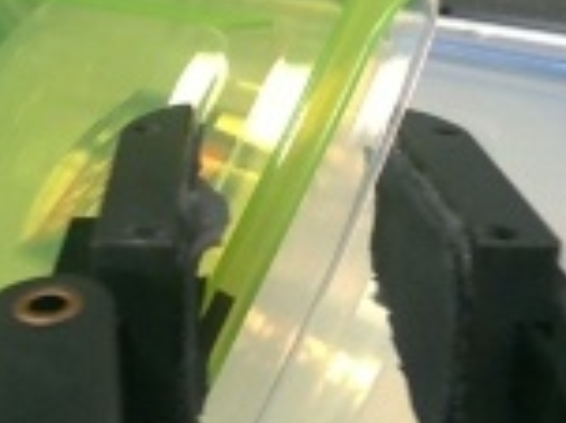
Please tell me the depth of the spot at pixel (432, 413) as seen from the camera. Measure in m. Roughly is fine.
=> 0.09 m.
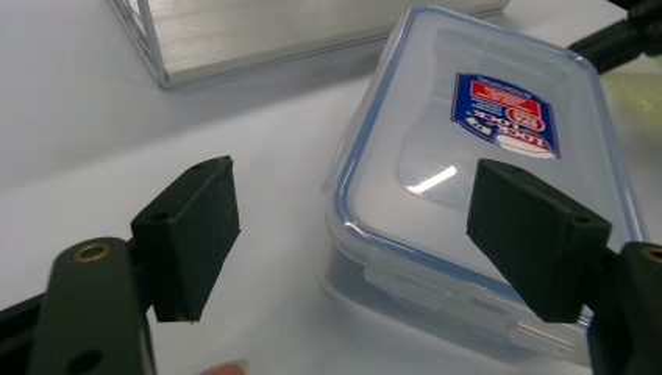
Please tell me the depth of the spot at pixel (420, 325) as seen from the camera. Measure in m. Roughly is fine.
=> 0.17 m.
